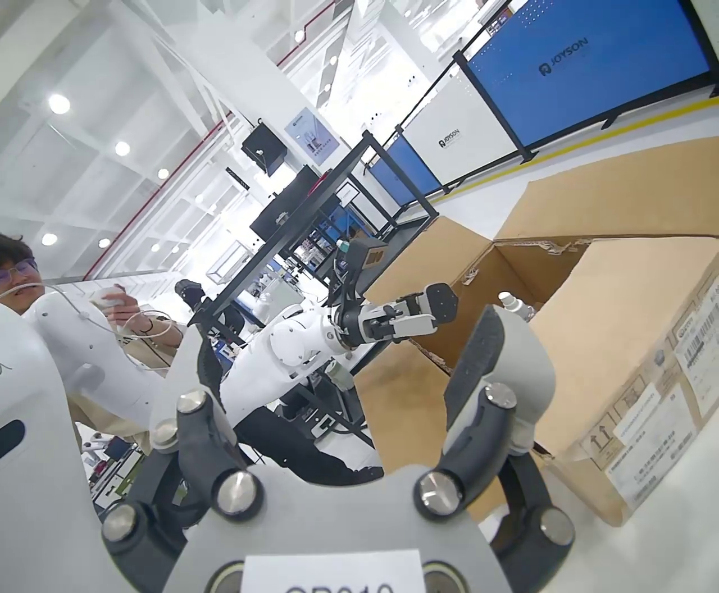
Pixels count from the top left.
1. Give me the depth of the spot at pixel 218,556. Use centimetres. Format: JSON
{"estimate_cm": 4.9}
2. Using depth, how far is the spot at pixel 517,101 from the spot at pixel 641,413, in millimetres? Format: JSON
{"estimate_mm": 3078}
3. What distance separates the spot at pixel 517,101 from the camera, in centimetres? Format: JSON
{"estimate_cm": 230.8}
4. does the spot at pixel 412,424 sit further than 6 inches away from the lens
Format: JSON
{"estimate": true}
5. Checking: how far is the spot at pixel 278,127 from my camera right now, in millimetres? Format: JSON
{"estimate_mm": 3492}
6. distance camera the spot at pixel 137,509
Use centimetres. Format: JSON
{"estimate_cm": 6.2}
